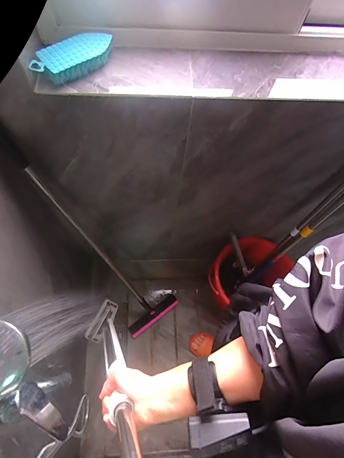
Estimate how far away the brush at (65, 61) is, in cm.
44.4
